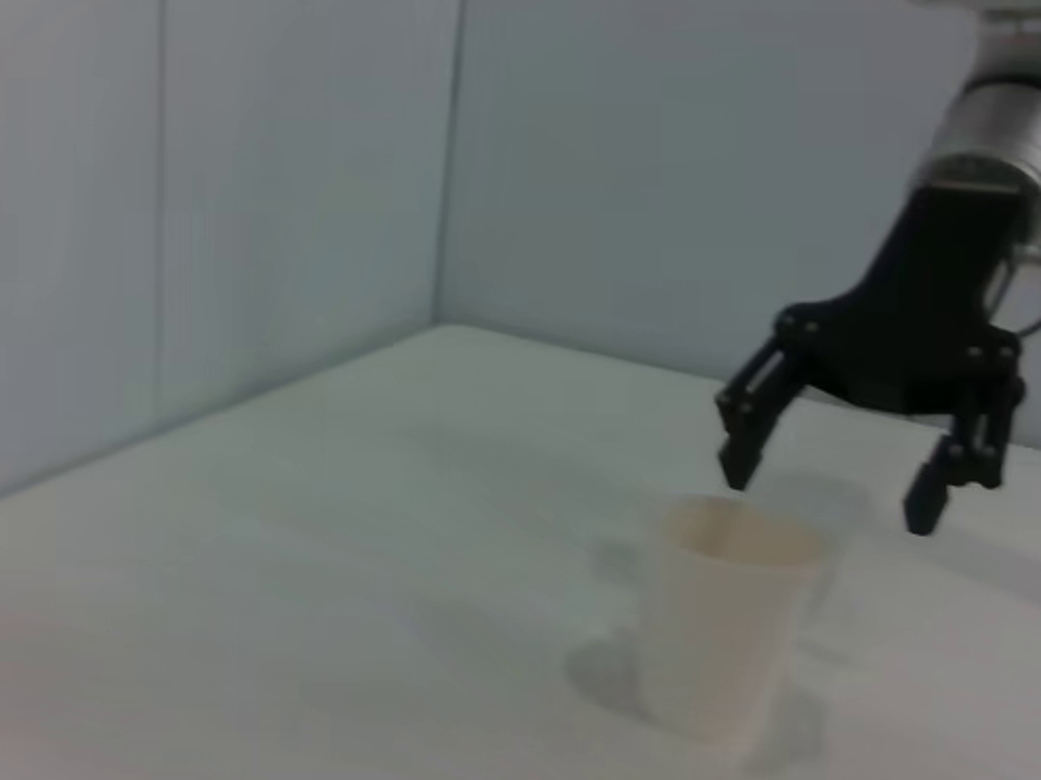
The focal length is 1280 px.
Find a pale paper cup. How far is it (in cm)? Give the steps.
Position in the image: (724, 619)
Opposite edges: (679, 734), (762, 505)
Apparent size = sqrt((762 - 679)^2 + (734 - 505)^2) = 244 px
Real size ≈ 9.9 cm
Depth = focal length * real size / apparent size = 1280 * 9.9 / 244 = 51.9 cm
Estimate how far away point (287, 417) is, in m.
0.815
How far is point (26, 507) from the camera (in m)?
0.651
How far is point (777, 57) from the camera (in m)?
0.902
